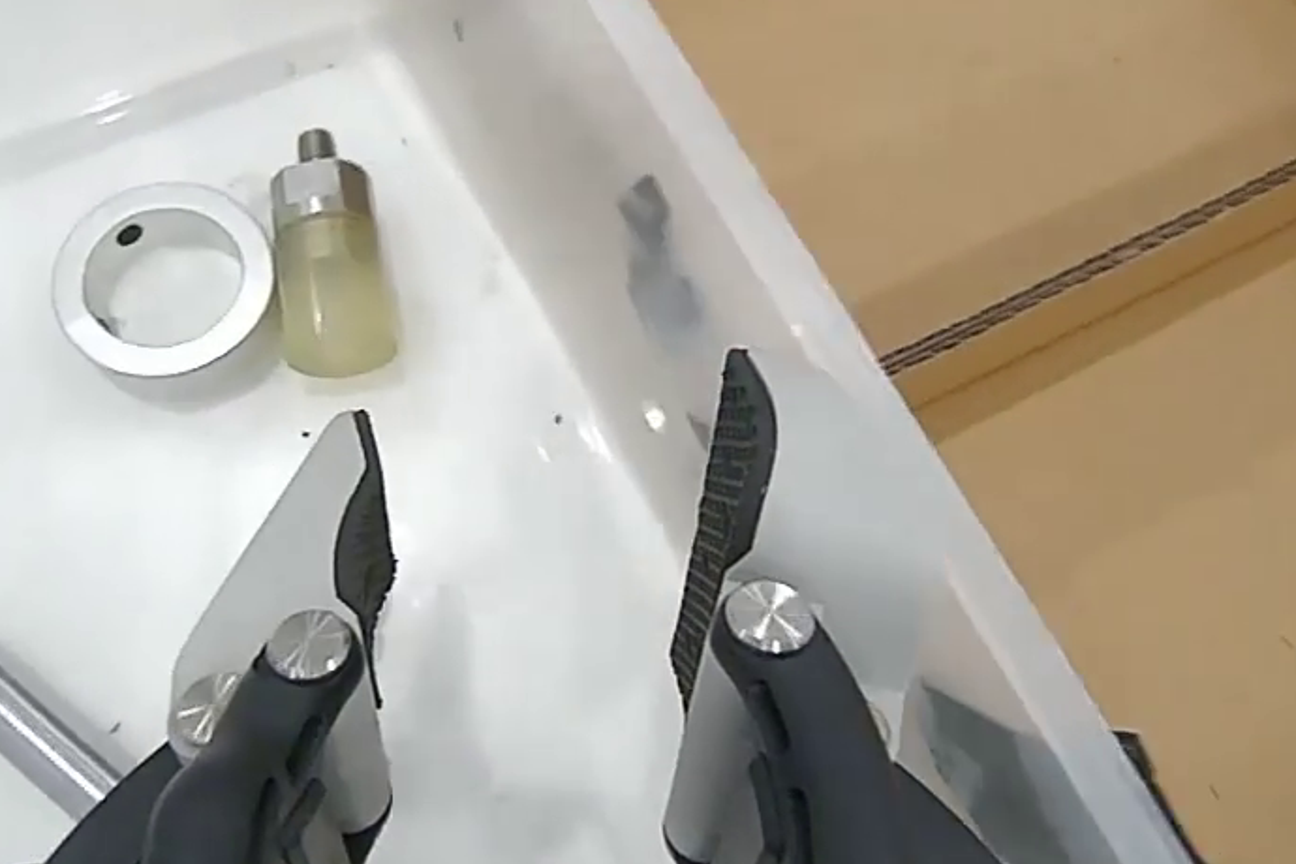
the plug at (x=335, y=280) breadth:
0.022 m
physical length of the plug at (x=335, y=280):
0.060 m
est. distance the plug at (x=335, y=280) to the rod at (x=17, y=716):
0.107 m
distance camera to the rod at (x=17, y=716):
0.179 m
